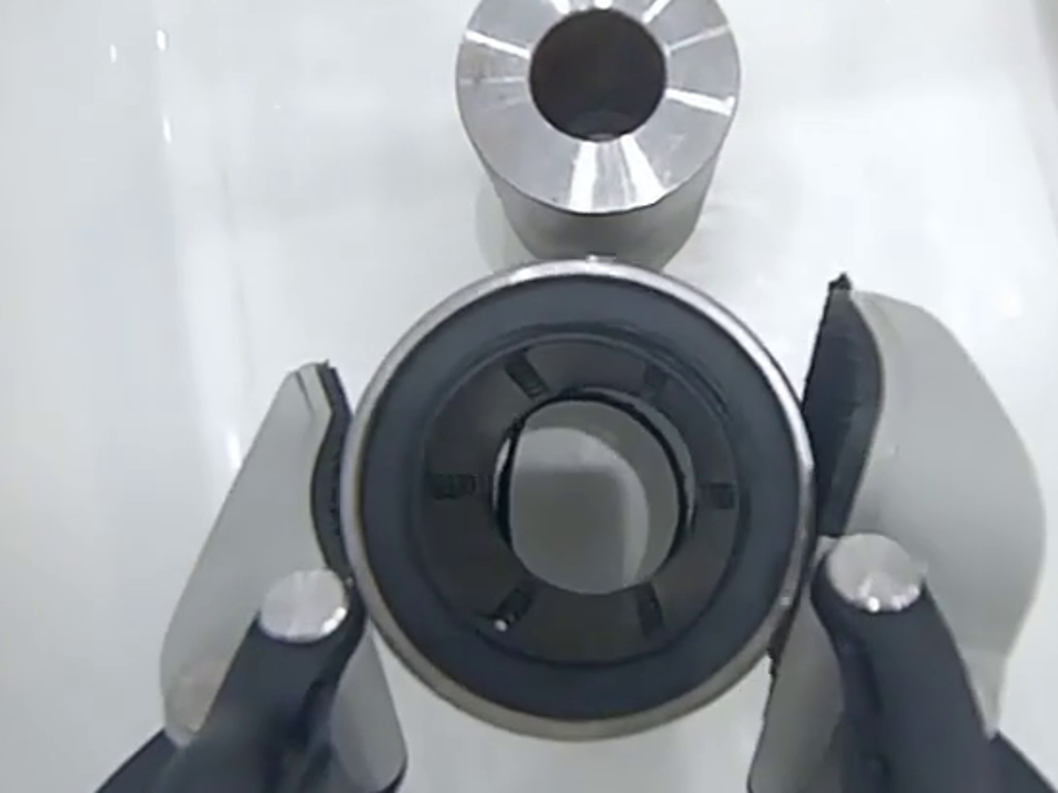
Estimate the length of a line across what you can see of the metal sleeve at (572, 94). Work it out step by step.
Physical span ≈ 3.7 cm
Opposite edges: (455, 83), (736, 111)
Span in pixels = √((736 - 455)² + (111 - 83)²) = 282 px
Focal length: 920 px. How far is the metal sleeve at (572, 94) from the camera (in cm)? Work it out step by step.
Distance from the camera = focal length × physical span / span in pixels = 920 × 3.7 / 282 = 12.1 cm
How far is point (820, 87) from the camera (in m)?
0.17
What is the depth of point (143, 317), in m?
0.17
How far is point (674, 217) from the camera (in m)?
0.13
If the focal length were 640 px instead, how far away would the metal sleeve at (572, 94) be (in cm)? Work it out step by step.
Distance from the camera = focal length × physical span / span in pixels = 640 × 3.7 / 282 = 8.4 cm
